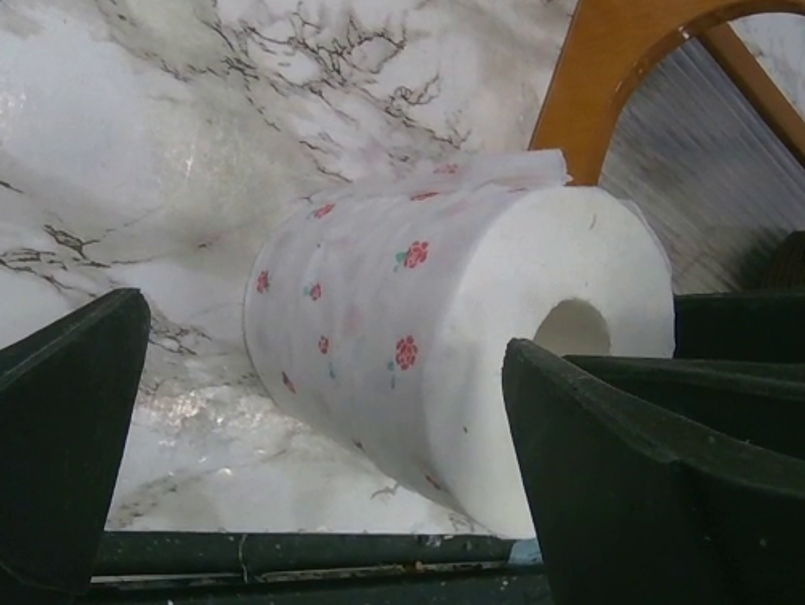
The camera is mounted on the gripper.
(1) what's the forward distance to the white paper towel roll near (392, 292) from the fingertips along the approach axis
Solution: 2.8 centimetres
